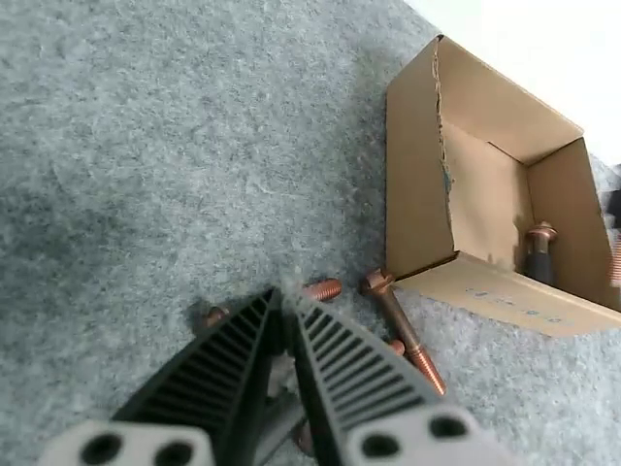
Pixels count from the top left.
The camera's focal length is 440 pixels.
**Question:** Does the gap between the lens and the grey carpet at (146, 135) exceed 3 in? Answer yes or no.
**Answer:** Yes.

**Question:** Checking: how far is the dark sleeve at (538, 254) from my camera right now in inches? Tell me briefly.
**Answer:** 12.2 in or so.

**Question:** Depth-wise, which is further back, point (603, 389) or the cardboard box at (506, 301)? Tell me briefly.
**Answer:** Point (603, 389).

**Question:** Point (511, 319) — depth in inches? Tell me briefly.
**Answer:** It's about 10.7 in away.

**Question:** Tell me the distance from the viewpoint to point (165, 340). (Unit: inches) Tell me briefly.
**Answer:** Approximately 6.7 in.

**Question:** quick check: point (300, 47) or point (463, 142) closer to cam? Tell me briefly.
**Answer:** point (300, 47)

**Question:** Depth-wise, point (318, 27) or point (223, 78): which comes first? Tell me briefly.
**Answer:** Pretty sure it's point (223, 78).

